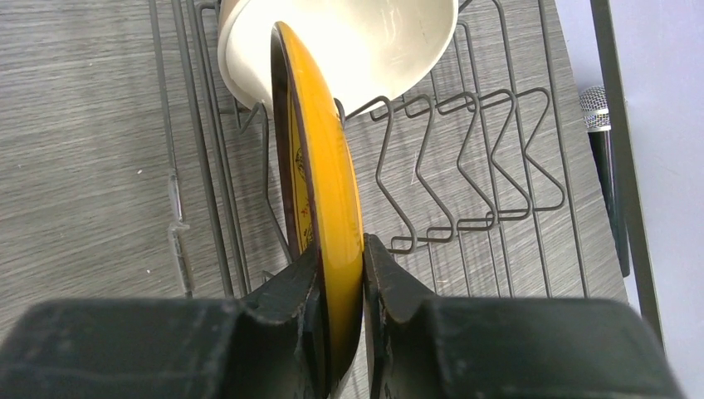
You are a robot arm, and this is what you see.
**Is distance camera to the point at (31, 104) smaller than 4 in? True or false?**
false

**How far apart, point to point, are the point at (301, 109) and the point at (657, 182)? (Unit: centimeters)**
approx. 45.7 cm

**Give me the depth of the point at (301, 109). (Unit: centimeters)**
approx. 10.6 cm

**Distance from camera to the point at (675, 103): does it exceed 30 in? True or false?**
false

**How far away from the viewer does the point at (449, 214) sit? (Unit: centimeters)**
approx. 29.7 cm

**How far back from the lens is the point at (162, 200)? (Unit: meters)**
approx. 0.210 m

